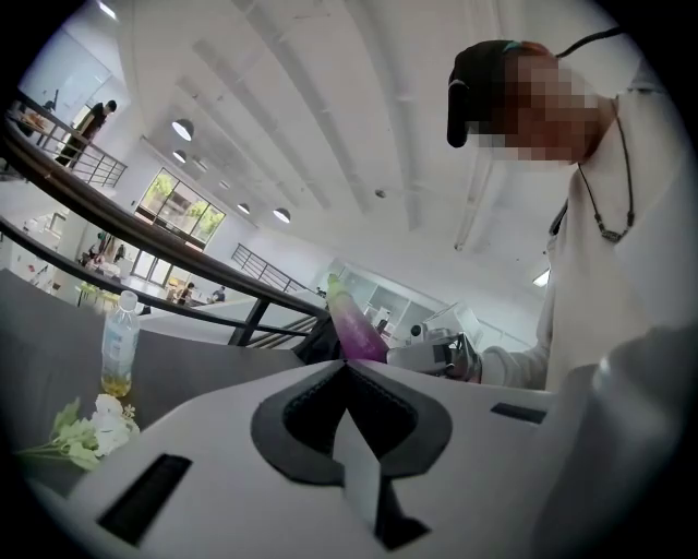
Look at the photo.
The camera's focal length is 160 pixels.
For this image, is the camera closer to pixel (213, 224) or not, when compared with pixel (433, 226)?
No.

For this image, is the camera closer to pixel (422, 134) or not, when compared with pixel (290, 324)?
Yes.

For this image, is the camera closer to pixel (387, 152) or not, when compared with pixel (331, 153)?
Yes.

Where along the depth axis is pixel (413, 278), counting from the camera in cm?
345

distance from pixel (387, 152) to pixel (213, 224) in cm?
692

